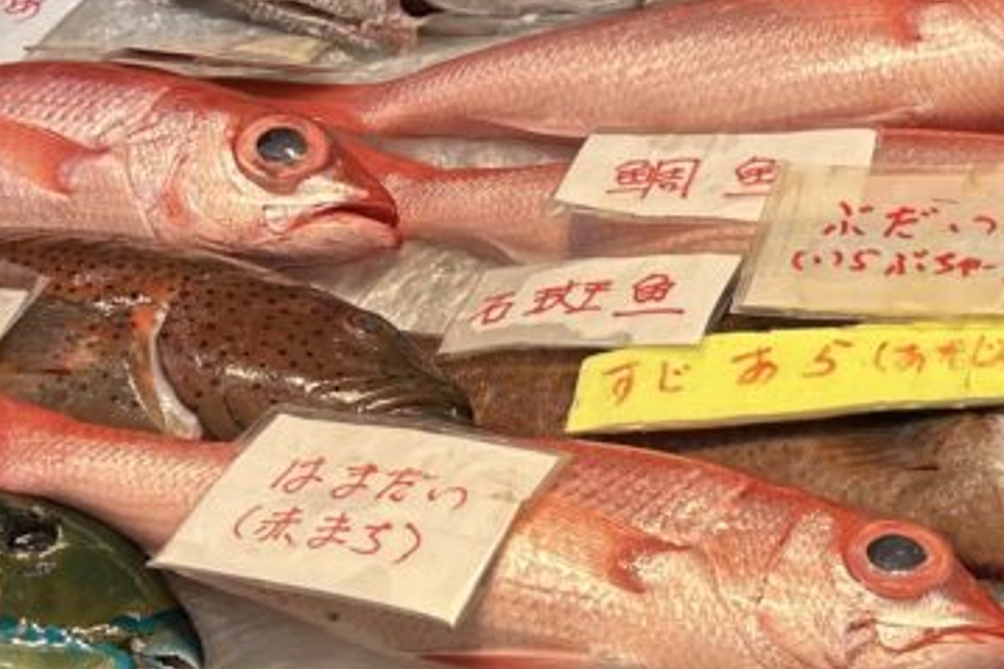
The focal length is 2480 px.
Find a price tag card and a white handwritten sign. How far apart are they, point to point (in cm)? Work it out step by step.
Price tag card: at (815, 373), depth ≈ 97.8 cm
White handwritten sign: at (362, 513), depth ≈ 93.1 cm
Gap across the image ≈ 18.2 cm
Depth gap = 97.8 − 93.1 = 4.7 cm
Straight-line distance = √(gap across the image² + depth gap²) = √(18.2² + 4.7²) = 18.8 cm
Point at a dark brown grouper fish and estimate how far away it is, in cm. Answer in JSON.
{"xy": [51, 354], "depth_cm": 106.6}
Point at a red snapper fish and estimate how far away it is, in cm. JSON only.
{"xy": [566, 572], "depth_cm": 91.6}
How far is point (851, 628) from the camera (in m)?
0.882
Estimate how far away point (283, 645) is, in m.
1.003
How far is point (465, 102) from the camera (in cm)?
120.6
